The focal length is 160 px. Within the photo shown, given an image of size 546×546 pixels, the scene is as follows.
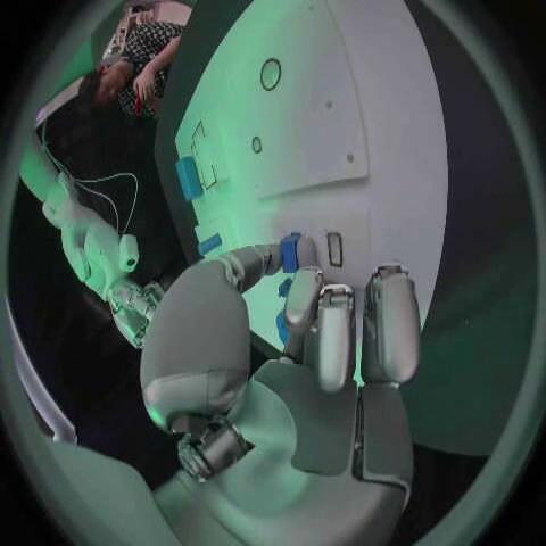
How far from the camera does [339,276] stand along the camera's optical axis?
11.8 centimetres

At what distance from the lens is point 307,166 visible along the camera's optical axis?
97 mm

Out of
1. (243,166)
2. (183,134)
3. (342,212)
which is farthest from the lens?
(183,134)

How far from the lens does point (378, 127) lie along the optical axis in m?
0.061

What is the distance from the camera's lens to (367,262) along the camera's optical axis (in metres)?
0.098

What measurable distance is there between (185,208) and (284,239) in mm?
332

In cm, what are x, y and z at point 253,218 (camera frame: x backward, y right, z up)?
(-16.8, -2.4, 4.8)

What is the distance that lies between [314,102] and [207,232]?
0.249 m

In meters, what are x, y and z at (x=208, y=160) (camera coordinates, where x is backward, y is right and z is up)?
(-0.157, -0.079, 0.107)

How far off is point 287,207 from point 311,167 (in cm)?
3.9

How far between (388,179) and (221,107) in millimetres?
168

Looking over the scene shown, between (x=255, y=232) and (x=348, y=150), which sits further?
(x=255, y=232)

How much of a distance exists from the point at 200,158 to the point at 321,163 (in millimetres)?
165

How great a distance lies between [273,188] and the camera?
0.413 ft

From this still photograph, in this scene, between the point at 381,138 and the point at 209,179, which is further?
the point at 209,179

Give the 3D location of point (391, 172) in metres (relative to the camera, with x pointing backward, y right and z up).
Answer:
(-0.067, 0.069, 0.047)

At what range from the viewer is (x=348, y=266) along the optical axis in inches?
4.29

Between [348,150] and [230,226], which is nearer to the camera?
[348,150]

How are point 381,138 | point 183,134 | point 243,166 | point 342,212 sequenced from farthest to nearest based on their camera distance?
point 183,134, point 243,166, point 342,212, point 381,138

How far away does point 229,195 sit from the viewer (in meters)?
0.182

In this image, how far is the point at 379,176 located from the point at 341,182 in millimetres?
26

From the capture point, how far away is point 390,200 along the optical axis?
0.074 metres

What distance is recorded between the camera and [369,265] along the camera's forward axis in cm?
9.8
